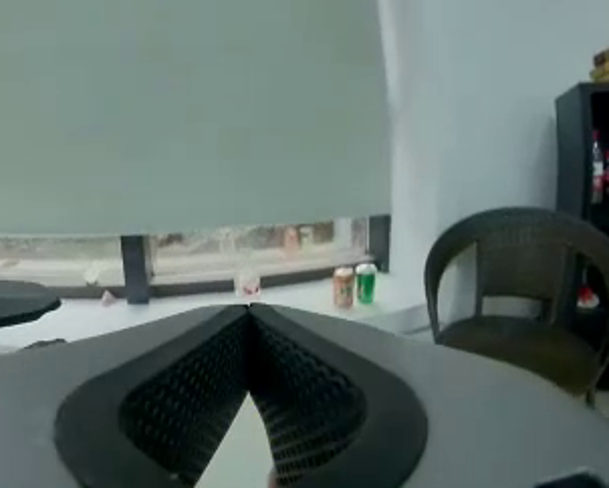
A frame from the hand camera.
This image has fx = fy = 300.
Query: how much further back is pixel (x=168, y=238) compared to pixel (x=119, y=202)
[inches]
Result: 9.7 in
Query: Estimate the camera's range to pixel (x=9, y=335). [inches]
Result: 25.6 in
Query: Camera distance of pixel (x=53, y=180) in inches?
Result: 28.2 in
